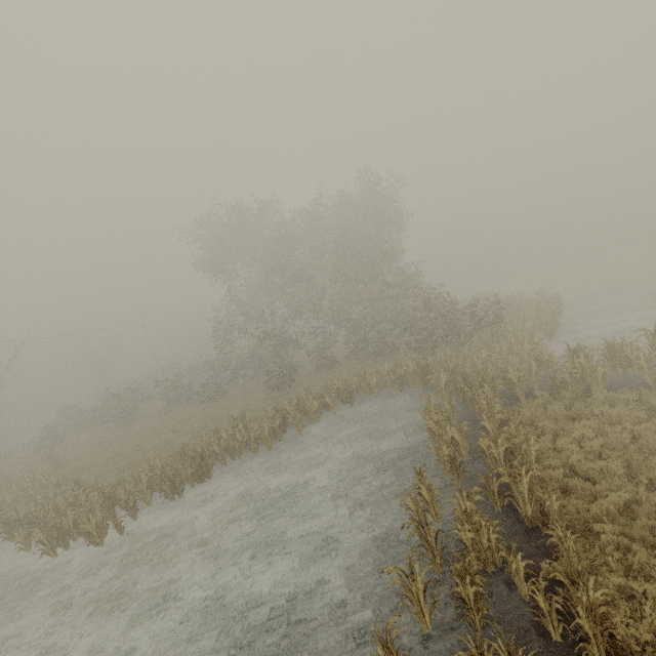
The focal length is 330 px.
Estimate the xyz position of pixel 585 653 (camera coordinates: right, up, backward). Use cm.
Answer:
(438, -553, -557)

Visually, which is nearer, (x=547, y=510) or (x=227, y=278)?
(x=547, y=510)

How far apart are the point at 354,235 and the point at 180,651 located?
2564 cm

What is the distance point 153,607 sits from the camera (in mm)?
9688

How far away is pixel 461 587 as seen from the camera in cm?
641

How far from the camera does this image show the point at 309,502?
12.3 metres

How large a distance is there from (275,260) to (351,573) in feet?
80.0

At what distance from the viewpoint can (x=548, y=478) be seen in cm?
924

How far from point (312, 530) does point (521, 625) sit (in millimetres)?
6222

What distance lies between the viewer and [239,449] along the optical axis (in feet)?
62.1

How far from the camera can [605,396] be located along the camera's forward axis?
12820 mm

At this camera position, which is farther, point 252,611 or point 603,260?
point 603,260

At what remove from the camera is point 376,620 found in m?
7.34

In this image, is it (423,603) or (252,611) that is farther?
(252,611)

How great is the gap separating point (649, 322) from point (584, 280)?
21428mm

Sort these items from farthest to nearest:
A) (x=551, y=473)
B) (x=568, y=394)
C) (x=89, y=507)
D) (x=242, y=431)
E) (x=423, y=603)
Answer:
(x=242, y=431), (x=89, y=507), (x=568, y=394), (x=551, y=473), (x=423, y=603)

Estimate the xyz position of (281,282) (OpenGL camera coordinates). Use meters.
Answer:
(-3.97, 3.88, -27.92)

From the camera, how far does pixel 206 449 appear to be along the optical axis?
54.3 feet

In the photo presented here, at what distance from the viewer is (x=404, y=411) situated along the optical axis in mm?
17438

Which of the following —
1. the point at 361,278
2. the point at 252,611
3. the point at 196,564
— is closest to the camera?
the point at 252,611

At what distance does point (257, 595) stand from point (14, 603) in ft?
32.5
